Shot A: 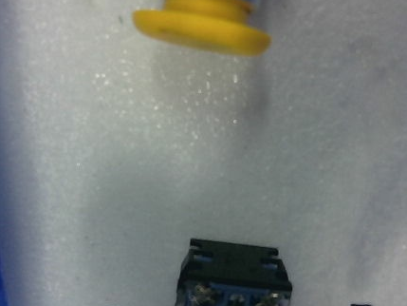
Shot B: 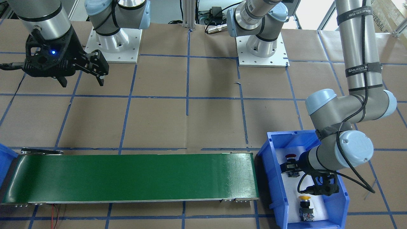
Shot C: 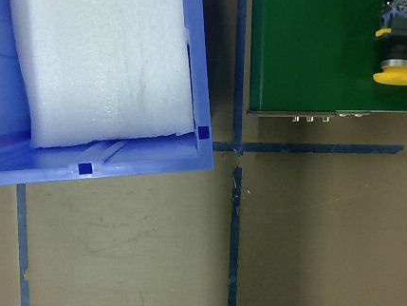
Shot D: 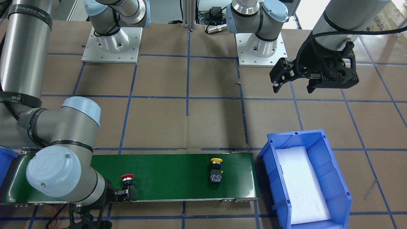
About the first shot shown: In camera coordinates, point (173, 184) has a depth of 184 millimetres.
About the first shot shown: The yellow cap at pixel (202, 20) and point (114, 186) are 83 millimetres apart.
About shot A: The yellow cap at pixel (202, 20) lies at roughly 133 millimetres from the camera.
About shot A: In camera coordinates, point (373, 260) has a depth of 192 millimetres.
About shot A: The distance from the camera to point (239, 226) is 187 millimetres.
